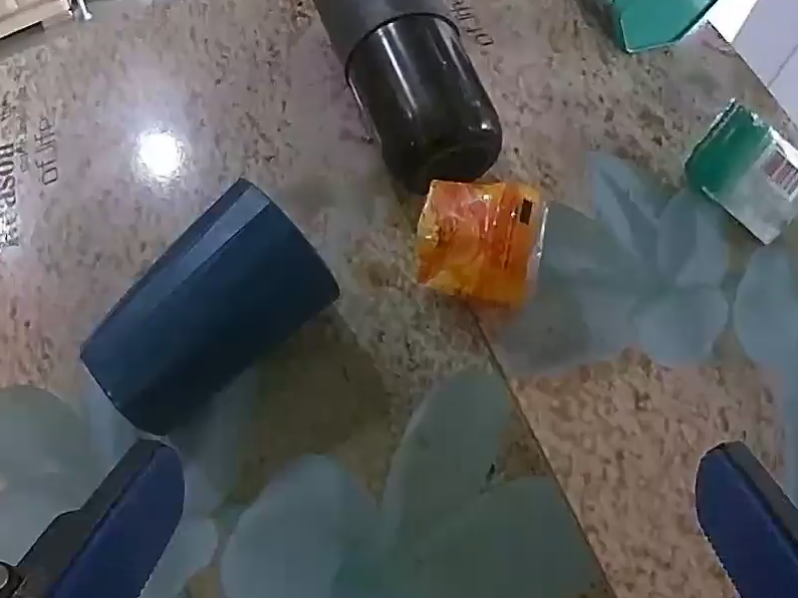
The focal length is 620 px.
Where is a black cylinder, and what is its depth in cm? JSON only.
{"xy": [402, 66], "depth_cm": 32.1}
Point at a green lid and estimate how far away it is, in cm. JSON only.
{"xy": [739, 162], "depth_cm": 34.5}
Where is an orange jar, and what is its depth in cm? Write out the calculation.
Position in the image: (483, 241)
Opposite edges: (416, 228), (536, 251)
Apparent size = √((536 − 416)² + (251 − 228)²) = 122 px
True size ≈ 5.7 cm
Distance = focal length × true size ÷ apparent size = 620 × 5.7 ÷ 122 = 29.0 cm
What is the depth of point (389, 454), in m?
0.294
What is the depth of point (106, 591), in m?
0.074
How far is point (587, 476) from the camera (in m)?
0.300
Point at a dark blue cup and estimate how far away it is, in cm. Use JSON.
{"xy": [206, 306], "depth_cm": 25.1}
